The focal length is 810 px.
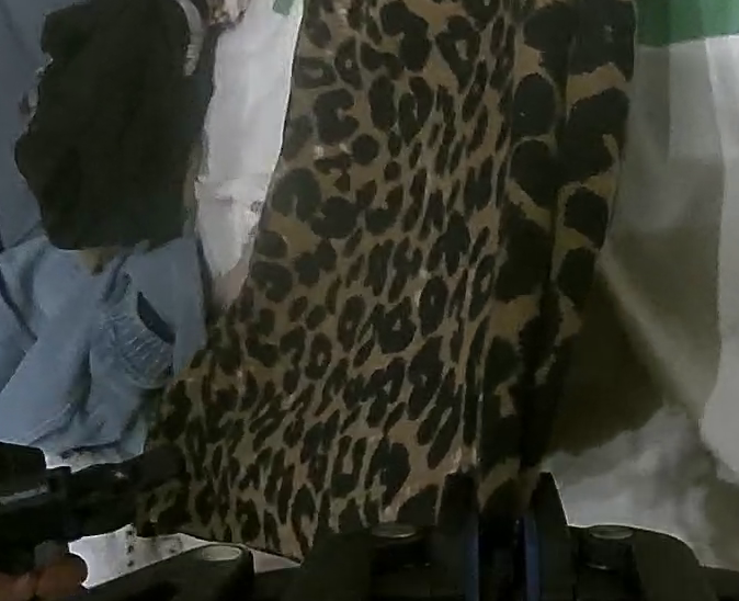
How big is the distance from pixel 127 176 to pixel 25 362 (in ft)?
0.984

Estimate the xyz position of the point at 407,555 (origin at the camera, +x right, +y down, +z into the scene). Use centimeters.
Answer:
(0.4, 3.2, 10.0)

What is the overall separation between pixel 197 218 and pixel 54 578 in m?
0.394

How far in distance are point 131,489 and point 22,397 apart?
523mm

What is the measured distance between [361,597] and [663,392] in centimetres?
16.6

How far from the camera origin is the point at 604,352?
244mm

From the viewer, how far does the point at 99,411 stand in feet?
2.744

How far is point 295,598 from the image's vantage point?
82 millimetres

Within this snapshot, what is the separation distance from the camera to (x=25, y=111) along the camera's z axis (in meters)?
0.866

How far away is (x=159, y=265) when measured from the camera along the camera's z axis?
750 millimetres

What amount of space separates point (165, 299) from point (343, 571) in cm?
68.7

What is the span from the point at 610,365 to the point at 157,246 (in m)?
0.581

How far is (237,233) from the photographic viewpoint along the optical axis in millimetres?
646

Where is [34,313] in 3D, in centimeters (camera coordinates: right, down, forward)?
(-40.6, 1.5, 93.2)

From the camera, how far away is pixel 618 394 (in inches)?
9.44

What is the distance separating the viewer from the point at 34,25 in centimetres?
87.1

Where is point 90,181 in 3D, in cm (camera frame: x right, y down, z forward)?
(-25.2, -10.4, 69.9)

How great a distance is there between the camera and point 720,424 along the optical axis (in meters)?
0.205
